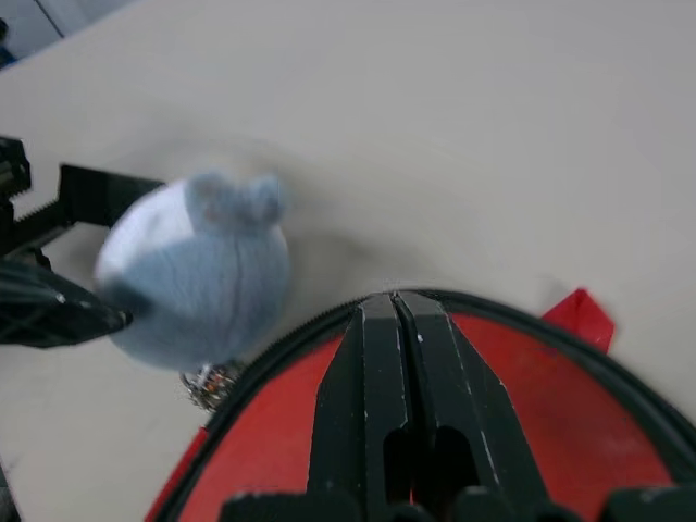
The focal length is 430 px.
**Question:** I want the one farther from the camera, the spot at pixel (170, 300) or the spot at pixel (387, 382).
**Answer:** Probably the spot at pixel (170, 300).

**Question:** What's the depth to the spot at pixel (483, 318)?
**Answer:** Around 16.7 cm.

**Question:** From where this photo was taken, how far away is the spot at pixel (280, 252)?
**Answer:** The spot at pixel (280, 252) sits about 17.1 cm away.

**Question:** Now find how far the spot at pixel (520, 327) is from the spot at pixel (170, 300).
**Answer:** The distance is about 13.0 cm.

